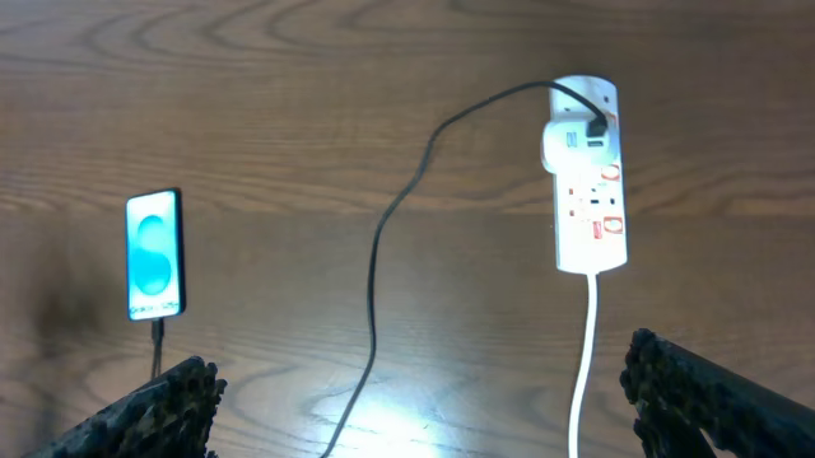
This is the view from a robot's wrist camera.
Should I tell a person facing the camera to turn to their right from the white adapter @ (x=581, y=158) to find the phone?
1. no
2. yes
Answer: 2.
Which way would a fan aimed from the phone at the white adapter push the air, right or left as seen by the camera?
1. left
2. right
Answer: 2.
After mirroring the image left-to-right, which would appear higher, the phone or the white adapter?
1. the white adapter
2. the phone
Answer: 1.
